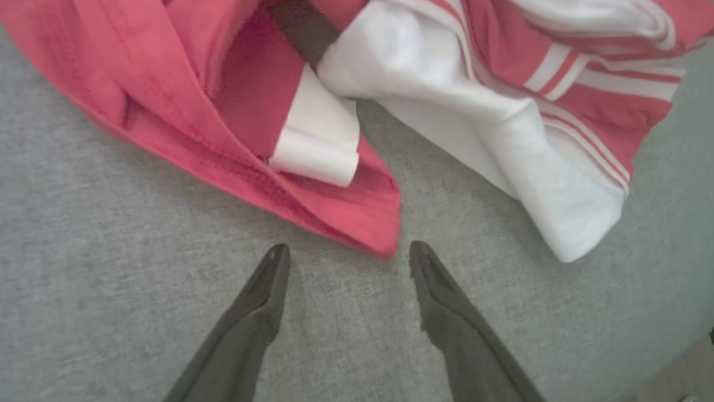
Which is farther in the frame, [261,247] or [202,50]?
[261,247]

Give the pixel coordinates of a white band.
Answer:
(317, 142)

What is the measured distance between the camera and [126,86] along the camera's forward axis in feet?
0.304

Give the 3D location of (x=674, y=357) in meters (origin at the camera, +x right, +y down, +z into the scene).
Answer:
(0.183, 0.089, 0.165)

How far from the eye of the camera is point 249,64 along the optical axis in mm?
105

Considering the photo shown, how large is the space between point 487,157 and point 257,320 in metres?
0.118

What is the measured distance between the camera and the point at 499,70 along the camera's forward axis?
12.7cm

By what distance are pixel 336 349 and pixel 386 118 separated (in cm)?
9.4

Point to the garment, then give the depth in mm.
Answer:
(228,97), 99 mm

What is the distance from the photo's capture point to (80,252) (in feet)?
0.289

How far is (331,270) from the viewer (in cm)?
11.0

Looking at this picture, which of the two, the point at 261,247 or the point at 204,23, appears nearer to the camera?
the point at 204,23

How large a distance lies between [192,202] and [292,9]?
0.083m

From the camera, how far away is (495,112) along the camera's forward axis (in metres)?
0.110

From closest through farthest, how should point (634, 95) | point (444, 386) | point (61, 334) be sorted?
point (61, 334)
point (444, 386)
point (634, 95)

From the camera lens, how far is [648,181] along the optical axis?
7.12 inches

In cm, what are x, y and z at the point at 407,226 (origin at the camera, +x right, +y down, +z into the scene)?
(2.0, 1.0, 12.3)

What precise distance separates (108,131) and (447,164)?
126 mm

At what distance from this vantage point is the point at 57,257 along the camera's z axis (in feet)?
0.282
